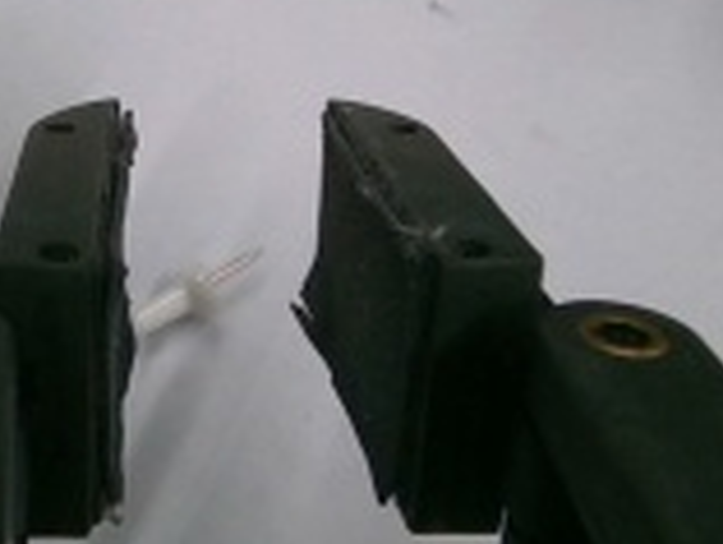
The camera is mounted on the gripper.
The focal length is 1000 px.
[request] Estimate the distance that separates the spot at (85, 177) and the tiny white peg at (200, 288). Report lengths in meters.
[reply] around 0.059 meters
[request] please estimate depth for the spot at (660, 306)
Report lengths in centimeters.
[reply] around 16.9 centimeters
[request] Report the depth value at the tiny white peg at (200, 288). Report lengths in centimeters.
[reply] around 14.1 centimeters
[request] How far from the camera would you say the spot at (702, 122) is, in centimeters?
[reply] around 19.0 centimeters
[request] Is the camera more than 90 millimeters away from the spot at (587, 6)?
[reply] yes
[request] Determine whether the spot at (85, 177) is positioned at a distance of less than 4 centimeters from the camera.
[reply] no
